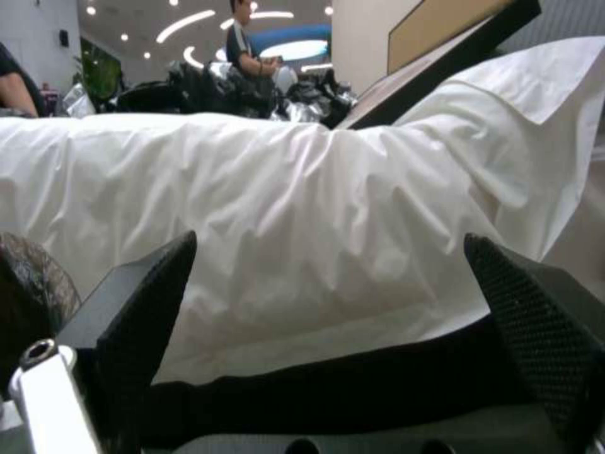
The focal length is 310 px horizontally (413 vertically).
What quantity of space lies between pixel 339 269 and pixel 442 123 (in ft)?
0.56

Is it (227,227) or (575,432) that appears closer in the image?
(575,432)

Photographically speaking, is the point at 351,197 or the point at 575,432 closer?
the point at 575,432

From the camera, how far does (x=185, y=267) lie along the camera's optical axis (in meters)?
0.11

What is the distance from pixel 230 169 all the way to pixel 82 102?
78.0 centimetres

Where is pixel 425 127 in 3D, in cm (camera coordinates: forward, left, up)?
(34.4, -13.4, 8.5)

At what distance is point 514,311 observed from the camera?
3.74 inches

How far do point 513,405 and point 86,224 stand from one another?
21.60 inches

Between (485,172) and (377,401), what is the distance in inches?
8.83

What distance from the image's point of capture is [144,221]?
328mm

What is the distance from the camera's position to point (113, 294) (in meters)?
0.08

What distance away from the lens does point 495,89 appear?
32.8cm

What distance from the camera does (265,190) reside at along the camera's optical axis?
322 mm

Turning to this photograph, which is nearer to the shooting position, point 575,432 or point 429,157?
point 575,432

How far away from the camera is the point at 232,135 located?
1.141ft

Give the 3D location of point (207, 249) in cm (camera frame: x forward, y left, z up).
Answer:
(31.6, 10.2, -1.6)

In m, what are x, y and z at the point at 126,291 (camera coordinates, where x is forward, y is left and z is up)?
(0.084, 0.050, -0.013)

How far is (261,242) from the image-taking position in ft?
1.01

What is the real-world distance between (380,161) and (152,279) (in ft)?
0.89

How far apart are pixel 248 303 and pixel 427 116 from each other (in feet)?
0.89

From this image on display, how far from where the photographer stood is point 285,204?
1.026 feet
